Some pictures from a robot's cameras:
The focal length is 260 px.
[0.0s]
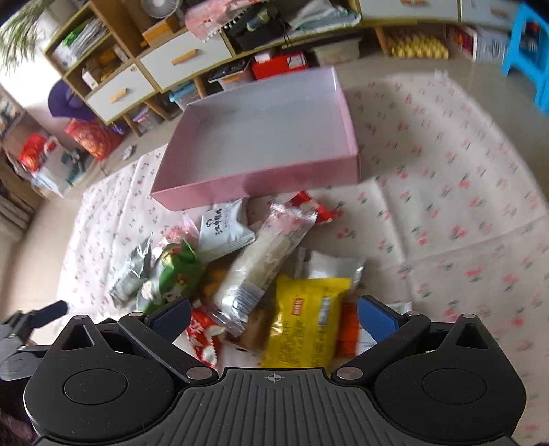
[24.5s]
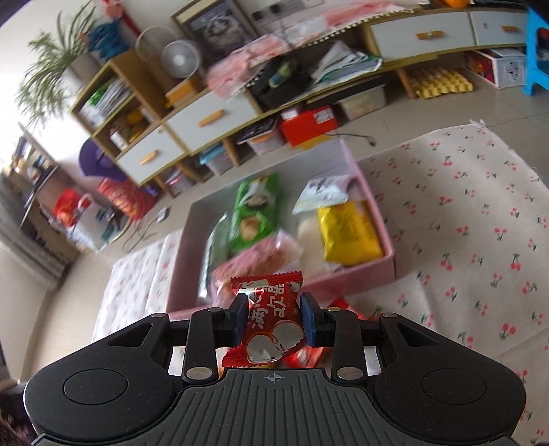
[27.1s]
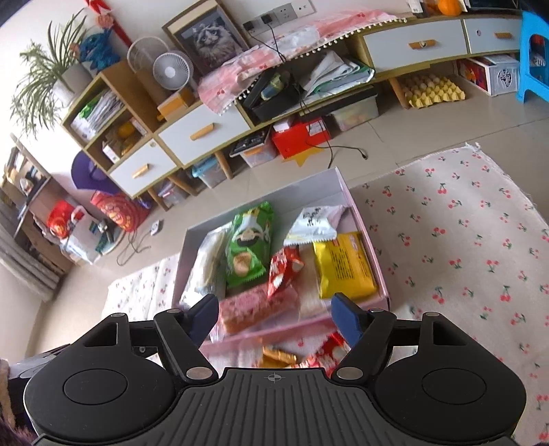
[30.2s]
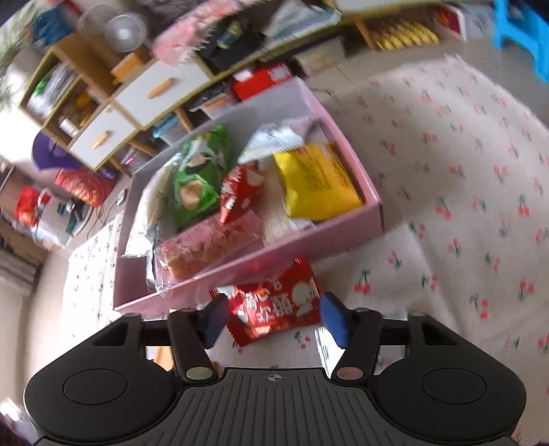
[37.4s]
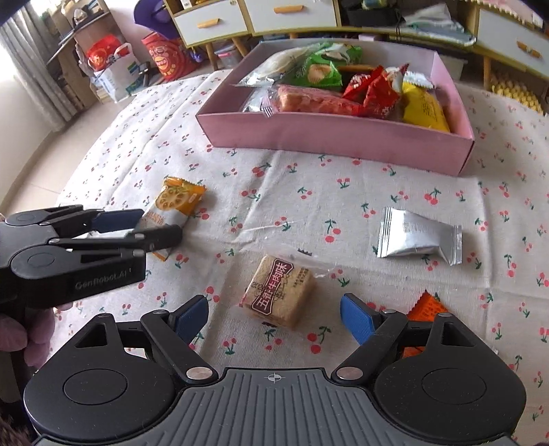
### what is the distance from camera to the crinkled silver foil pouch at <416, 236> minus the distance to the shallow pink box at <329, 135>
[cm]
About -4.6 cm

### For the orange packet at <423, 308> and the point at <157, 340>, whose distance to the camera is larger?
The orange packet at <423, 308>

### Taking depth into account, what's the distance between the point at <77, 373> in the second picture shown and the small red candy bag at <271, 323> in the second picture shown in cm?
About 9.4 cm

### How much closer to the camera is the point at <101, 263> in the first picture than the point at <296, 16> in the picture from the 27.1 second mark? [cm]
45.7 cm

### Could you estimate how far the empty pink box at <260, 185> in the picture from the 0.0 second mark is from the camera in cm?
About 27.3 cm

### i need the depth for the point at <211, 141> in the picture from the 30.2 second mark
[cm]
About 25.9 cm

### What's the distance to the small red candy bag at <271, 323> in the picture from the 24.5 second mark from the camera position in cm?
About 12.4 cm

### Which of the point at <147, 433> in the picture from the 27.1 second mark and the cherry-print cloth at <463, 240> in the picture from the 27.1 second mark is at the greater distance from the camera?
The cherry-print cloth at <463, 240> in the picture from the 27.1 second mark

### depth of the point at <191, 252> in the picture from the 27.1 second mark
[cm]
About 37.8 cm

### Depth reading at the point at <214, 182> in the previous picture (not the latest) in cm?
About 23.6 cm

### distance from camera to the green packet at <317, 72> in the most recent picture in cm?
About 23.1 cm

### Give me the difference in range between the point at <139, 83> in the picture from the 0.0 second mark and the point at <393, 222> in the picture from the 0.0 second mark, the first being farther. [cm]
About 65.1 cm

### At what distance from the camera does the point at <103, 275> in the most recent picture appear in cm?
About 11.4 cm

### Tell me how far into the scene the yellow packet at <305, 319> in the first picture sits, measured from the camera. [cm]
About 19.6 cm

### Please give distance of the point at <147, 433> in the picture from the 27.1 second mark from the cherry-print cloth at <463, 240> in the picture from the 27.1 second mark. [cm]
About 29.9 cm

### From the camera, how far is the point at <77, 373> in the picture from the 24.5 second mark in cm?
About 4.4 cm

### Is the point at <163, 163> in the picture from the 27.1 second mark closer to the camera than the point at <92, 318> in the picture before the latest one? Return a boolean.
False

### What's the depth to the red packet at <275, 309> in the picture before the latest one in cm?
About 17.1 cm

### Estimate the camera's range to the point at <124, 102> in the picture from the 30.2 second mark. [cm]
About 79.6 cm

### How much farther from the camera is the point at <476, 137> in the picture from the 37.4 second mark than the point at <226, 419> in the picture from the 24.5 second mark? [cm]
15.4 cm

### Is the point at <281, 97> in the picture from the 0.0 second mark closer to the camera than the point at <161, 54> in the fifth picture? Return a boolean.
True

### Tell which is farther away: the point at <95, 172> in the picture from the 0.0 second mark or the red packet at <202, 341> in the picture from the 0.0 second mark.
The point at <95, 172> in the picture from the 0.0 second mark

